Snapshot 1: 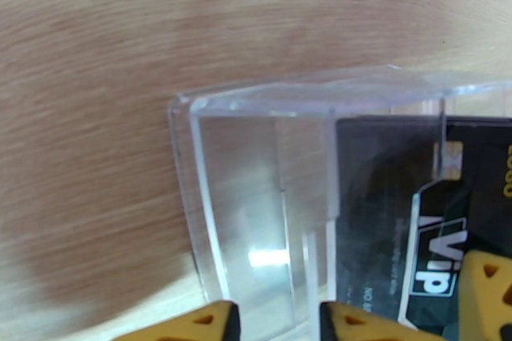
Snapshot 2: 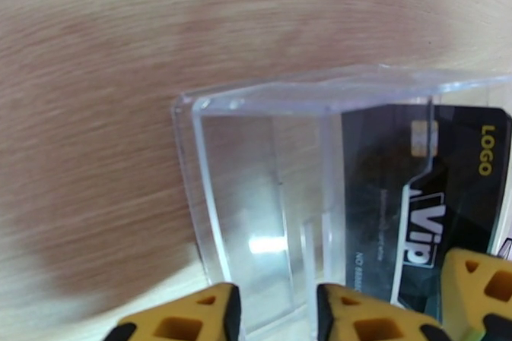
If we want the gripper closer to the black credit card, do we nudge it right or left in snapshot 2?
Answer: right
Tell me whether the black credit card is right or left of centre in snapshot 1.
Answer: right
